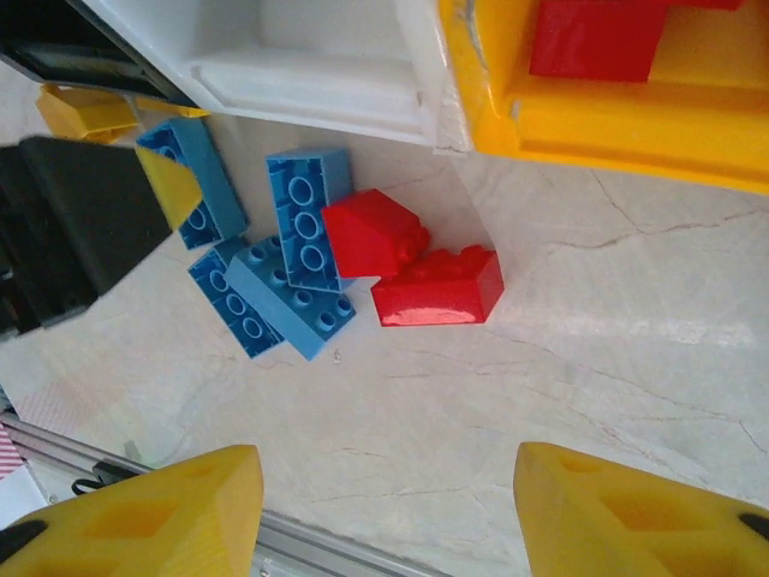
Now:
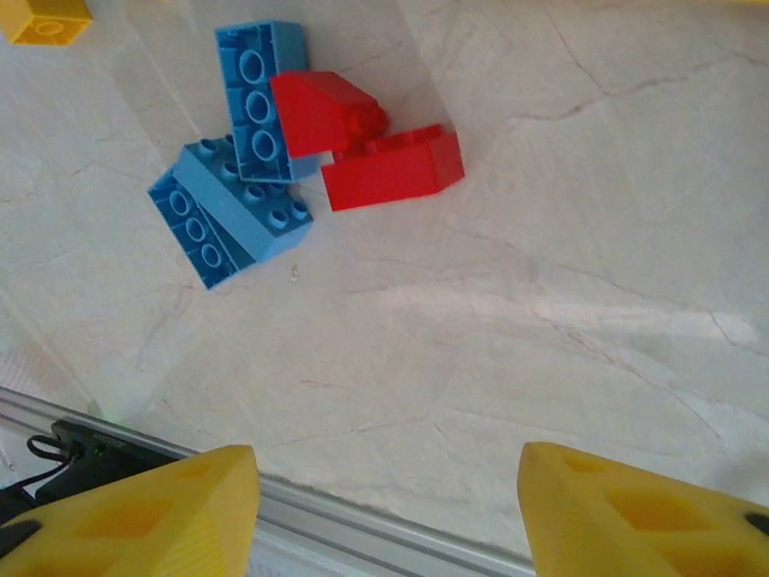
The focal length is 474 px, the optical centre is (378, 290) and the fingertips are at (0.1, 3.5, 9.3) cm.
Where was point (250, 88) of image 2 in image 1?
[299, 208]
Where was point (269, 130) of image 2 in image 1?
[317, 244]
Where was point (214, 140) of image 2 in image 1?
[262, 245]
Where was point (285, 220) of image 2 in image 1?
[332, 324]
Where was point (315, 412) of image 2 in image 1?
[356, 476]
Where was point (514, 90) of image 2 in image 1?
[553, 220]
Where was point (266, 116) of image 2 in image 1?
[314, 233]
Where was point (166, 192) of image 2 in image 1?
[206, 271]
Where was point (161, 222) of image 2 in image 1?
[203, 299]
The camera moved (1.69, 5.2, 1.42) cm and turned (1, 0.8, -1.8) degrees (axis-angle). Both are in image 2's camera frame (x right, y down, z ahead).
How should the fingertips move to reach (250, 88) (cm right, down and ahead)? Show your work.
Same point in image 1: (299, 208)
Lens distortion: small
Without the rotation = (299, 208) rotated by (-1, -0.8, 1.8) degrees = (295, 214)
Shift in y = 214 - 88 = 126 px
Pixels from centre = 214 - 290 = -76 px
Depth = (focal length * move down - pixels from centre * move ahead) / shift = (474 * 5.2 - (-76) * 1.42) / 126 = (2464.8 - (-107.92)) / 126 = 2572.72 / 126 = 20.4 cm
Right of the camera = (x - centre x) * depth / focal length = (250 - 378) * 20.4 / 474 = -5.5 cm
Down from the camera = (y - centre y) * depth / focal length = (88 - 290) * 20.4 / 474 = -8.7 cm
Offset = (right, down, depth) - fingertips = (-5.5, -8.7, 20.4) - (0.1, 3.5, 9.3) = (-5.6, -12.2, 11.1) cm
If I closed now, would that point be between the fingertips? no
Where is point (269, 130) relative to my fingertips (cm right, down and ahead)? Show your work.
Same point in image 1: (317, 244)
Lens distortion: small
Without the rotation = (317, 244) rotated by (-1, -0.8, 1.8) degrees = (312, 250)
Shift in y = 250 - 130 = 120 px
Pixels from centre = 250 - 290 = -40 px
Depth = (focal length * move down - pixels from centre * move ahead) / shift = (474 * 5.2 - (-40) * 1.42) / 120 = (2464.8 - (-56.8)) / 120 = 2521.6 / 120 = 21.0 cm
Right of the camera = (x - centre x) * depth / focal length = (269 - 378) * 21.0 / 474 = -4.8 cm
Down from the camera = (y - centre y) * depth / focal length = (130 - 290) * 21.0 / 474 = -7.1 cm
Offset = (right, down, depth) - fingertips = (-4.8, -7.1, 21.0) - (0.1, 3.5, 9.3) = (-4.9, -10.6, 11.7) cm
If I closed now, would that point be between the fingertips? no
